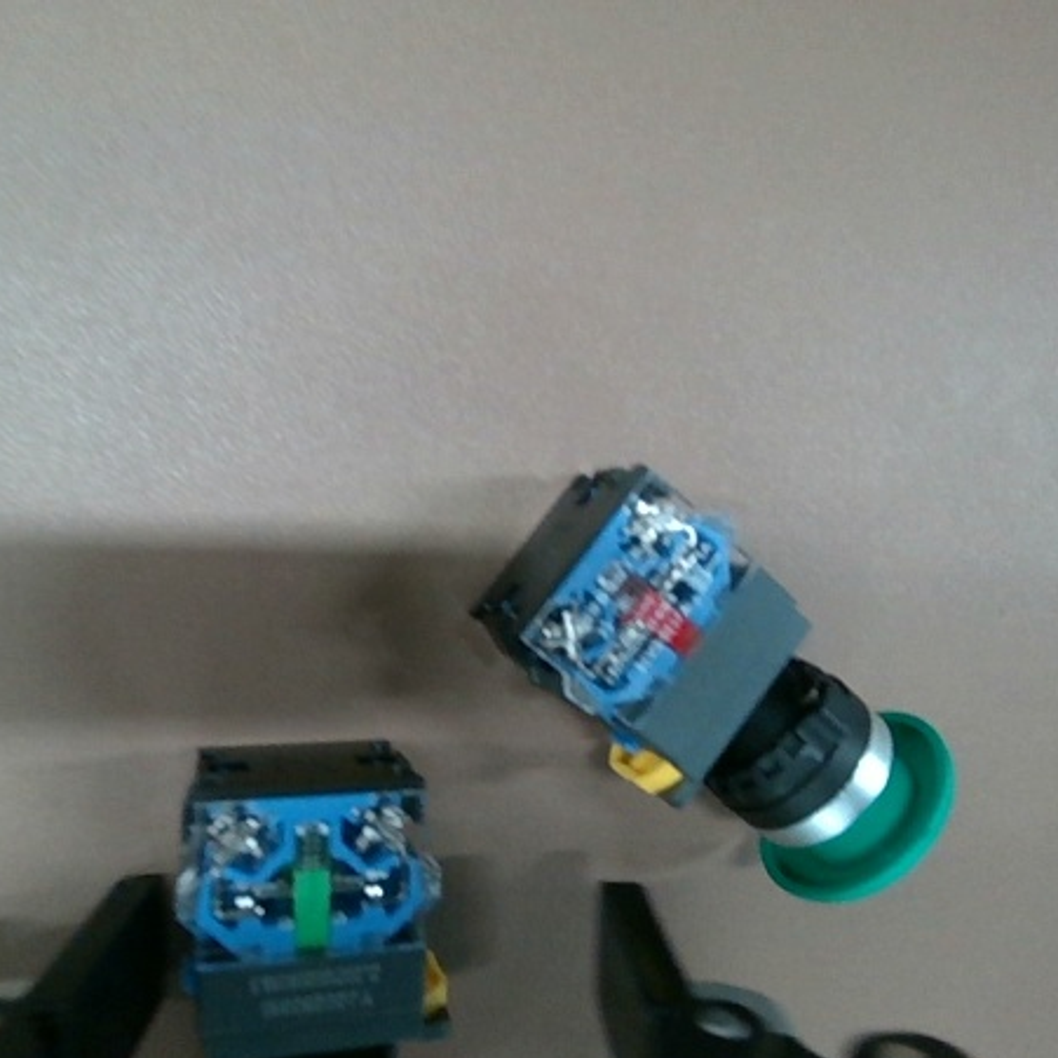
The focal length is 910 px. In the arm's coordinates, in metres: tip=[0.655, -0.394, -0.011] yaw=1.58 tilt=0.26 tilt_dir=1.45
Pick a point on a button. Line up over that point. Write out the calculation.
Button: at (315, 901)
Spot straight below the gripper: (379, 916)
Offset right in the picture ≈ -0.015 m
Offset up in the picture ≈ 0.023 m
Picture right, in the arm's axes = (cos(yaw), sin(yaw)) = (cos(1.58), sin(1.58)) = (-0.009, 1.000)
Picture up, in the arm's axes = (-sin(yaw), cos(yaw)) = (-1.000, -0.009)
Move = offset right × picture right + offset up × picture up = -0.015 × (-0.009, 1.000) + 0.023 × (-1.000, -0.009) = (-0.023, -0.015) m
New position = tip + move = (0.655, -0.394) + (-0.023, -0.015) = (0.632, -0.409) m
Distance to move = √((-0.023)² + (-0.015)²) = 0.027 m
Lined up already (within 0.02 m)? 0.027 ≥ 0.02, so no
